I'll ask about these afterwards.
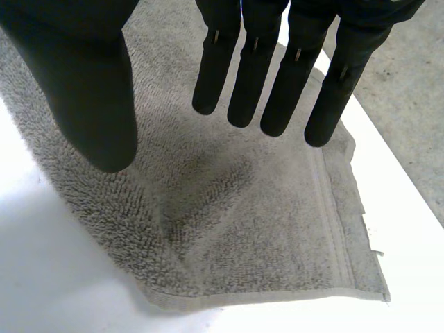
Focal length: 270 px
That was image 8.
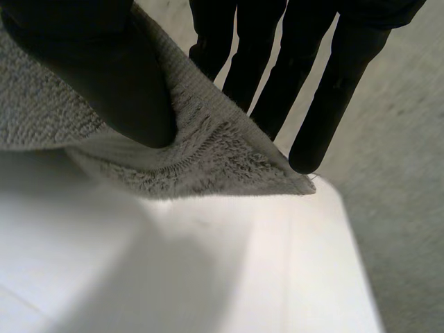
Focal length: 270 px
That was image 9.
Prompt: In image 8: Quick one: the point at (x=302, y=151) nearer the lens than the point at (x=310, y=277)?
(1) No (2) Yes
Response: 1

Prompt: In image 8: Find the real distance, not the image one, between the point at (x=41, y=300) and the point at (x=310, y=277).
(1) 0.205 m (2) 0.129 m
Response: 1

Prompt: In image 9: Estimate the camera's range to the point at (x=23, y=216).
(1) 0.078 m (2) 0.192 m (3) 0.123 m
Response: 2

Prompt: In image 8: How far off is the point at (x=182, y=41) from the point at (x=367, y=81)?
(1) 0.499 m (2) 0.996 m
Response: 1

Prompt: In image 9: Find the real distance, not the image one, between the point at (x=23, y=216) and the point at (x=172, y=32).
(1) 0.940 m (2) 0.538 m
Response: 2

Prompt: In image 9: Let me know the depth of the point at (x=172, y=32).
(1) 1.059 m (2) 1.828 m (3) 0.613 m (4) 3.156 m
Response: 3

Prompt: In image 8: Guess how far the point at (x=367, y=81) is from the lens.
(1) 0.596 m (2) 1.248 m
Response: 1

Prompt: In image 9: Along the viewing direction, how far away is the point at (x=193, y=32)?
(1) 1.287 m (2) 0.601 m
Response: 2

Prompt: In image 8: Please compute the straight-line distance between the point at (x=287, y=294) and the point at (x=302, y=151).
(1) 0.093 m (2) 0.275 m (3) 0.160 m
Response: 3

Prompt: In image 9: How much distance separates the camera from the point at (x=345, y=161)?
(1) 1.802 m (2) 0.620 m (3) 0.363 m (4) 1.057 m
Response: 2

